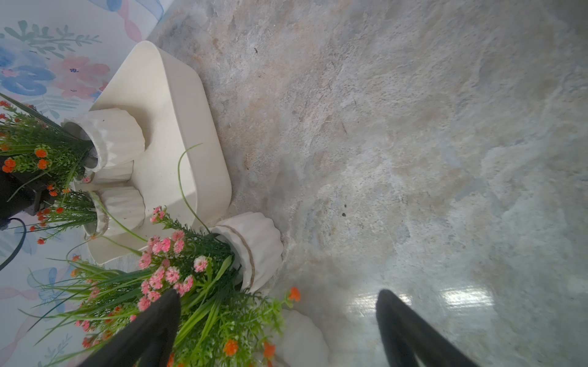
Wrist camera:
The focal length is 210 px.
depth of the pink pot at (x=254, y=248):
24.6 centimetres
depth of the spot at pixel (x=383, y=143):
22.8 centimetres
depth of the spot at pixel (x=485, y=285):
19.5 centimetres
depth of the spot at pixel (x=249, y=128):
31.1 centimetres
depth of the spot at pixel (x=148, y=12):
35.6 centimetres
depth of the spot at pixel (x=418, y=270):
22.0 centimetres
